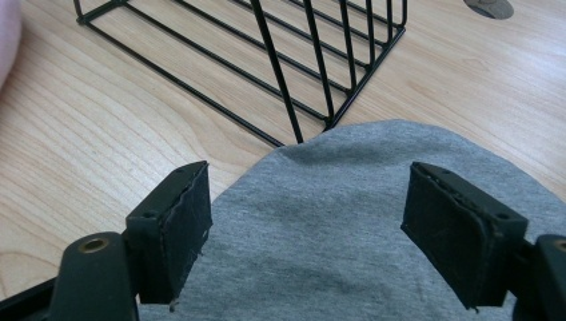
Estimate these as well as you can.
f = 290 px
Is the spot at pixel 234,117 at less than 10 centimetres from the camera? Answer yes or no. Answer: no
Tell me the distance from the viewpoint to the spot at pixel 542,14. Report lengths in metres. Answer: 0.280 metres from the camera.
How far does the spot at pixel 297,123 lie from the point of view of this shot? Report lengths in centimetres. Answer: The camera is 14.6 centimetres from the spot at pixel 297,123.
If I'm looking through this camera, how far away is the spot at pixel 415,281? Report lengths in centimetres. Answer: Somewhere near 14.0 centimetres.
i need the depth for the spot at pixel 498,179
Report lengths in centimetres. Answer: That's 16.7 centimetres.
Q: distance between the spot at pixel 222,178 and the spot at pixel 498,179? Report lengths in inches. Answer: Estimated: 6.2 inches.
